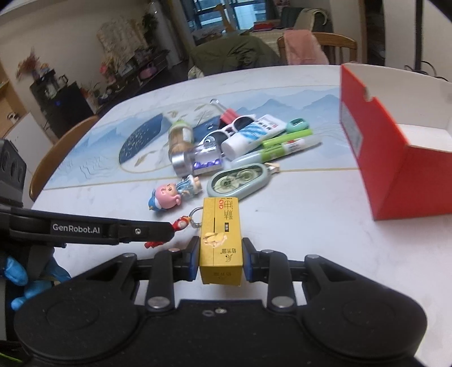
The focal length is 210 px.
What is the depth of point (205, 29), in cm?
271.4
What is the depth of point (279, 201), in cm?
24.8
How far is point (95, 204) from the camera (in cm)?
34.4
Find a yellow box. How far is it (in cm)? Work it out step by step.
Position in the image: (220, 253)
Opposite edges: (200, 240), (241, 241)
Apparent span = √((241 − 200)² + (241 − 240)²) = 41 px
Physical span ≈ 2.7 cm
Distance from the camera = focal length × physical span ÷ apparent span = 210 × 2.7 ÷ 41 = 13.8 cm
